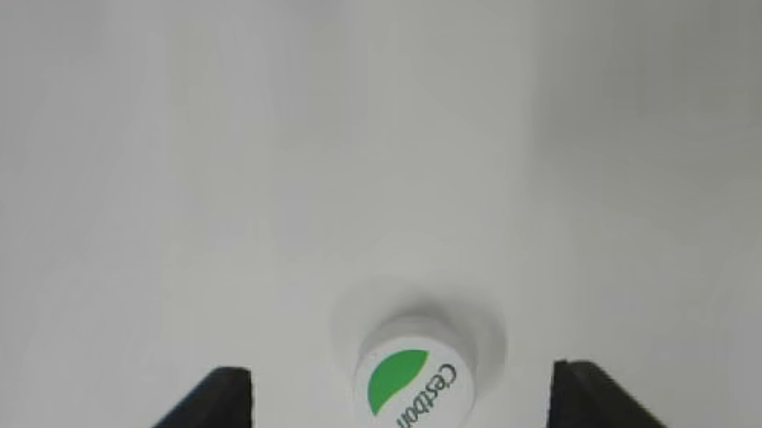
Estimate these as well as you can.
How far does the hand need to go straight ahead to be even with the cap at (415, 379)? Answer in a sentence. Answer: Along where the gripper points, the separation between its tips and the cap at (415, 379) is 7cm.
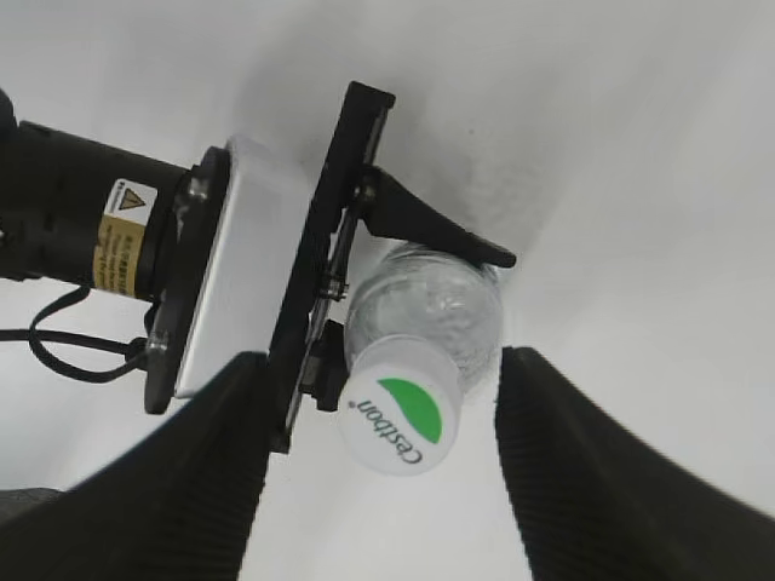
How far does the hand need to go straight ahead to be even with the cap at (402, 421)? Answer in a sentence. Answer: Along where the gripper points, the separation between its tips and the cap at (402, 421) is 3cm.
